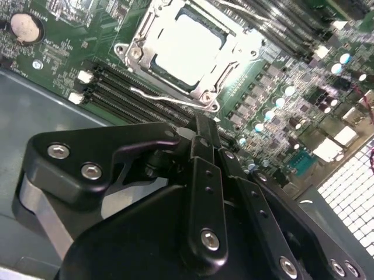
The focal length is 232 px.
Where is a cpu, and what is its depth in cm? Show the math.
Location: (188, 47)
Edges: (163, 34), (211, 66)
Size in pixels = sqrt((211 - 163)^2 + (66 - 34)^2) = 58 px
Physical size ≈ 4.5 cm
Distance = focal length * physical size / size in pixels = 232 * 4.5 / 58 = 18.0 cm
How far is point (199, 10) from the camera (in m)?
0.175
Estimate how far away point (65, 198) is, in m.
0.067
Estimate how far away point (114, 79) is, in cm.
19.9
